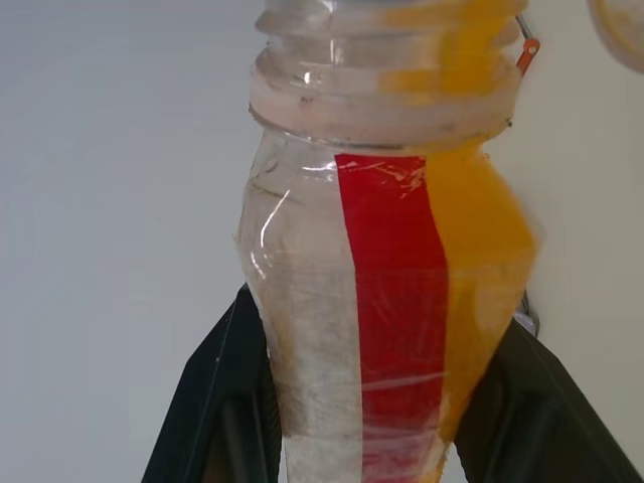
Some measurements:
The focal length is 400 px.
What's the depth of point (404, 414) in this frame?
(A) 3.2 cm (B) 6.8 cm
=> B
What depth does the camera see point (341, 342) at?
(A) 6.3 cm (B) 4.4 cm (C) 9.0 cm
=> A
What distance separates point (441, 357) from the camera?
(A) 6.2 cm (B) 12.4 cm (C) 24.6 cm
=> A
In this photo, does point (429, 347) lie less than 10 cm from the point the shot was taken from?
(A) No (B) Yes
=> B
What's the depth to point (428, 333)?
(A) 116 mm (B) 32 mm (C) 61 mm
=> C
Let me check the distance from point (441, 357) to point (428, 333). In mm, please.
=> 5 mm.
